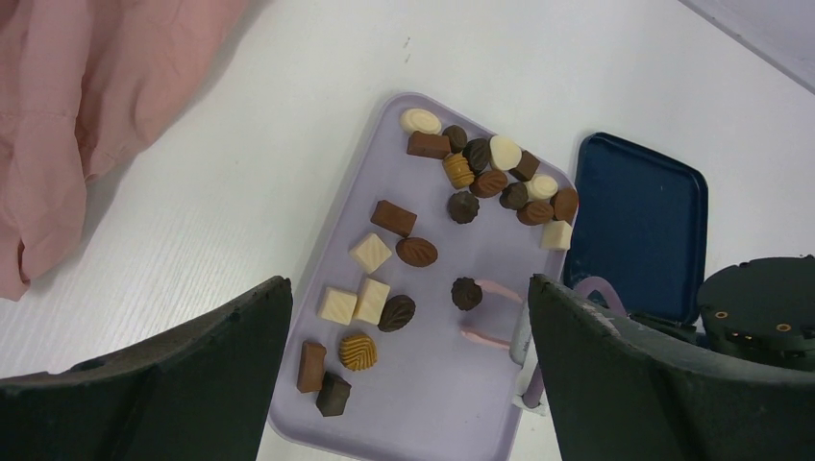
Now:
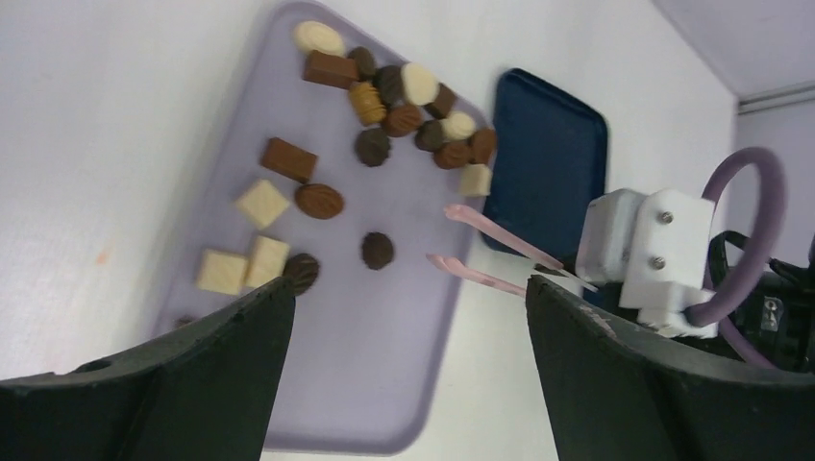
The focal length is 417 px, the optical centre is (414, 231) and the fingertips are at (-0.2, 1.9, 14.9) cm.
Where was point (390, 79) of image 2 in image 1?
[479, 149]
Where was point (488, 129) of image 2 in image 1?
[571, 188]
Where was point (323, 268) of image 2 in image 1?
[418, 307]
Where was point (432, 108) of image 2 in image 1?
[516, 172]
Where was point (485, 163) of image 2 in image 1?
[567, 220]
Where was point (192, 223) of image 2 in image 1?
[318, 266]
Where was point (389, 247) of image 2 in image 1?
[478, 292]
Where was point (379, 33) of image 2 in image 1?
[470, 113]
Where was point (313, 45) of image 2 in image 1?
[416, 127]
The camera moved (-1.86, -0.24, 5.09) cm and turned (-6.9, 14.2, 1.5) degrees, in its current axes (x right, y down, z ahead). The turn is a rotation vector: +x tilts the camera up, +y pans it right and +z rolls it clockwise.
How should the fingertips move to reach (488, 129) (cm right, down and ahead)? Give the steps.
Same point in image 1: (571, 188)
Lens distortion: small
Without the rotation = (571, 188) rotated by (6.9, -14.2, -1.5) degrees = (461, 138)
Parallax in x = 461 - 488 = -27 px
Pixels from centre = 461 - 414 = 47 px
Depth = (focal length * move right - pixels from centre * move ahead) / parallax = (417 * (-1.86) - 47 * 5.09) / (-27) = (-775.62 - 239.23) / (-27) = -1014.85 / (-27) = 37.6 cm
Right of the camera ~ 6.8 cm
Down from the camera ~ -9.4 cm
Offset = (right, down, depth) - fingertips = (6.8, -9.4, 37.6) - (-0.2, 1.9, 14.9) = (7.0, -11.3, 22.7) cm
Is that point where the fingertips would close? no
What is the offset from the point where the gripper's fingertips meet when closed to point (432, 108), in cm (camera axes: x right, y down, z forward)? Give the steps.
Same point in image 1: (516, 172)
Lens distortion: small
Without the rotation = (516, 172) rotated by (6.9, -14.2, -1.5) degrees = (410, 121)
Parallax in x = 410 - 432 = -22 px
Pixels from centre = 410 - 414 = -4 px
Depth = (focal length * move right - pixels from centre * move ahead) / parallax = (417 * (-1.86) - (-4) * 5.09) / (-22) = (-775.62 - (-20.36)) / (-22) = -755.26 / (-22) = 34.3 cm
Right of the camera ~ 1.5 cm
Down from the camera ~ -10.3 cm
Offset = (right, down, depth) - fingertips = (1.5, -10.3, 34.3) - (-0.2, 1.9, 14.9) = (1.7, -12.2, 19.4) cm
Is that point where the fingertips would close? no
